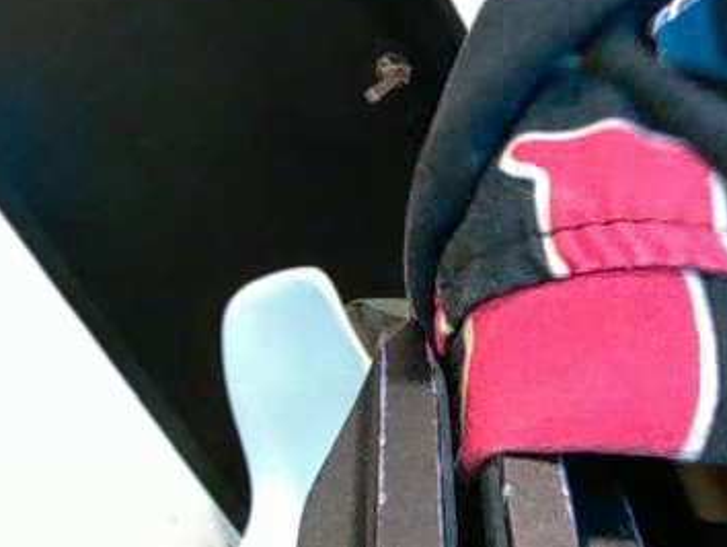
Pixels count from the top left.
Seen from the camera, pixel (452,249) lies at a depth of 0.09m.
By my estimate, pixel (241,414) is 1.17m from the camera.
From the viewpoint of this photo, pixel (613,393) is 0.07m away.
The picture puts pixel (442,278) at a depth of 0.09m.
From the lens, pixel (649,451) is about 0.07m away.
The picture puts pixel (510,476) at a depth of 0.07m.
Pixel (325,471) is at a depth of 0.09m.
